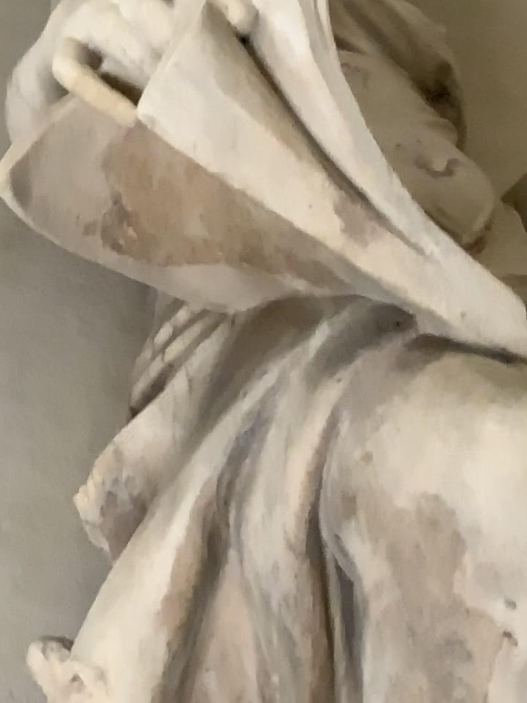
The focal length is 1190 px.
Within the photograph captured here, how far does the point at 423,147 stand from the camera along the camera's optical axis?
6.82 feet

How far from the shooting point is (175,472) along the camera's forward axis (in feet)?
4.94

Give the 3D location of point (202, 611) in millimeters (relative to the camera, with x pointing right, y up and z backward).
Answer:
(-72, -311, -1404)

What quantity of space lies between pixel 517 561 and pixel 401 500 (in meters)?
0.12

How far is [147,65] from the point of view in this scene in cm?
126

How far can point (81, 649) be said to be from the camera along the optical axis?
1.33 meters

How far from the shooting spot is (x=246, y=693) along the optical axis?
4.64 ft

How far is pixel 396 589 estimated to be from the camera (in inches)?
45.3

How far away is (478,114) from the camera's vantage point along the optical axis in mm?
3238

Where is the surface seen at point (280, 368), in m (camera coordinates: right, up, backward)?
(0.02, -0.02, -1.35)

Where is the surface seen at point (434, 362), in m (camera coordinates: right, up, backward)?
(0.17, -0.01, -1.22)

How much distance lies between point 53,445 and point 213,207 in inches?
40.9

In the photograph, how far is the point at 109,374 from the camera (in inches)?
98.5

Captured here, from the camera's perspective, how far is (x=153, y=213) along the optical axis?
56.9 inches
